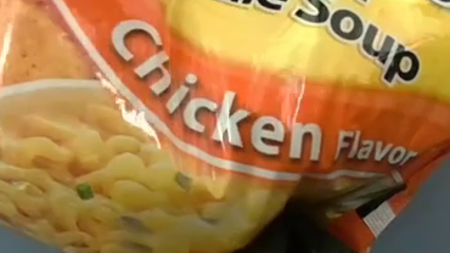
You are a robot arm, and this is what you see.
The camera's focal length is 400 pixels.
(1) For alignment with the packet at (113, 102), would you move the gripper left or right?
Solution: Looks like left.
